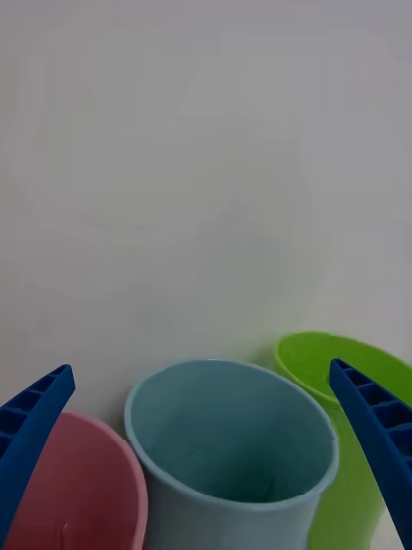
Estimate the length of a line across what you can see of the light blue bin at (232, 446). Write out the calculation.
Physical span ≈ 14.0 cm
Opposite edges: (136, 455), (338, 455)
Span in the image = 338 − 136 = 202 px
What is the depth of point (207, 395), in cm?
33.7
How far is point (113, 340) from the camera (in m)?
0.29
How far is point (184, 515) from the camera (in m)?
0.20
